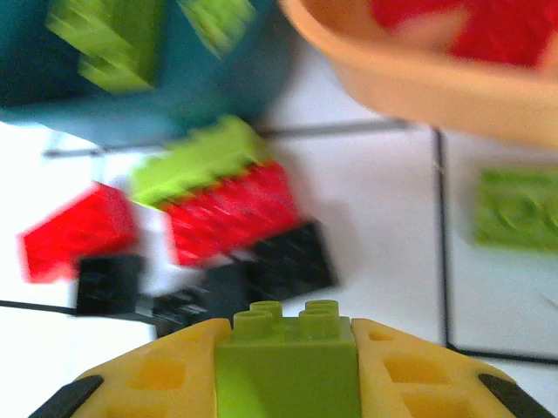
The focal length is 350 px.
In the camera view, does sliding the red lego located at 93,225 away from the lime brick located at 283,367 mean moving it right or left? Left.
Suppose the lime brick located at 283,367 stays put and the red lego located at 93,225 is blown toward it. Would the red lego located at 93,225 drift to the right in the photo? Yes.
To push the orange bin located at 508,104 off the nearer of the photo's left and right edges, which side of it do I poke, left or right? Left.
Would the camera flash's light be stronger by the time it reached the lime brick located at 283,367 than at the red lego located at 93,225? Yes.
